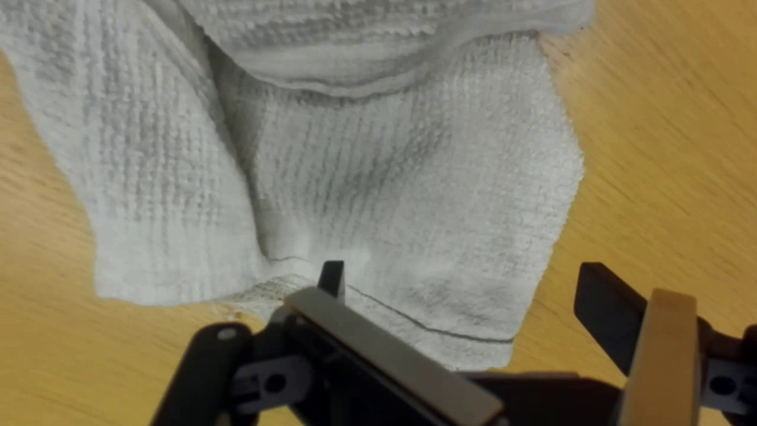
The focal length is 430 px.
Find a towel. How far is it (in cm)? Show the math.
Location: (414, 177)
Edge pixels: (71, 184), (578, 184)
Apparent size = 578 − 71 = 507 px
Real size ≈ 21.0 cm
Distance = focal length × real size ÷ apparent size = 430 × 21.0 ÷ 507 = 17.8 cm
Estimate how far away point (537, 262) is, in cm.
20.9
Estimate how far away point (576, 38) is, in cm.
18.4
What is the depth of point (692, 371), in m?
0.088
